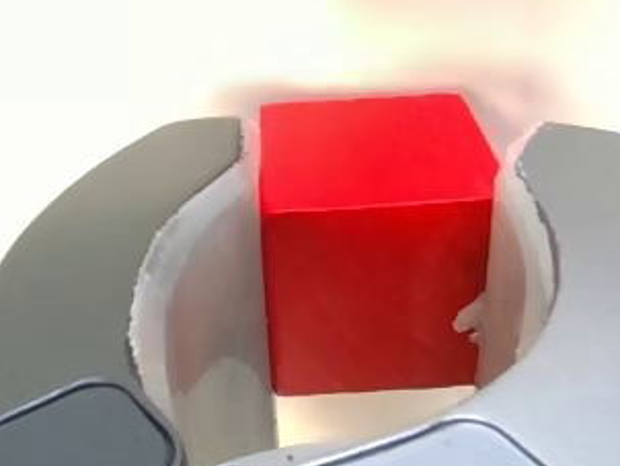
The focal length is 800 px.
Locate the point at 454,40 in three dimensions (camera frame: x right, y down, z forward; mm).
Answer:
(27, -36, 152)

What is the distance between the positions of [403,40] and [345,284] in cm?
5.6

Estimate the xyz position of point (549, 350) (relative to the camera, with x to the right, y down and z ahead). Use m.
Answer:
(0.020, 0.010, 0.070)

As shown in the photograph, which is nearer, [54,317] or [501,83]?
[54,317]

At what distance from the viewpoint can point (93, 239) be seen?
0.090 m

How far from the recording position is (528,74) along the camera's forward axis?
6.10 inches

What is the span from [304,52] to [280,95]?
0.010 meters

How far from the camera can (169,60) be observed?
0.158 metres

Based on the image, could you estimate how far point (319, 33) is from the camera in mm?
152

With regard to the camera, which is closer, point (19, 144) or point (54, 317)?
point (54, 317)

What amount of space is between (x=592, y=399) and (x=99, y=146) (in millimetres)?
128

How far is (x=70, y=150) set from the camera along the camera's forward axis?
17.1 centimetres

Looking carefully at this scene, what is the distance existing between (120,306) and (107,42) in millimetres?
91

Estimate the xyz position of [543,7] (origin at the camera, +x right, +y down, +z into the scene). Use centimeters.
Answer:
(4.3, -4.1, 14.8)

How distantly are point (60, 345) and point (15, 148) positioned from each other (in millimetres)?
106

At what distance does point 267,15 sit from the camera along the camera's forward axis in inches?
5.96

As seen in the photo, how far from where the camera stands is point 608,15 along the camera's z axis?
148mm

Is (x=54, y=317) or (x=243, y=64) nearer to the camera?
(x=54, y=317)

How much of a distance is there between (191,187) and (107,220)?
11mm

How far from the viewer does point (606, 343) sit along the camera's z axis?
7.0cm

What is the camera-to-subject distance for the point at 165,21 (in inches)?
6.05
